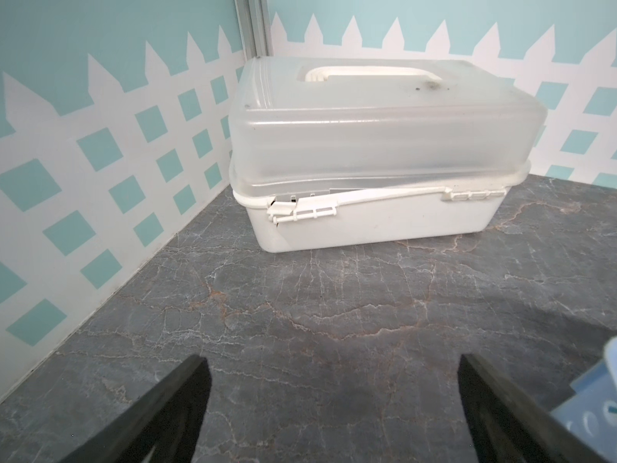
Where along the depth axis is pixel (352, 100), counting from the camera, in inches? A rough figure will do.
8 in
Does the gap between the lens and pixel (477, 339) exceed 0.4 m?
nope
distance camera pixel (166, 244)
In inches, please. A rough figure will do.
11 in
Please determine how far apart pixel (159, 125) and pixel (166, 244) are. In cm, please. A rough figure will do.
13 cm
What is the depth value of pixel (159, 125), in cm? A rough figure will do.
31 cm
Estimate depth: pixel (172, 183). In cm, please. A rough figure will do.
35 cm
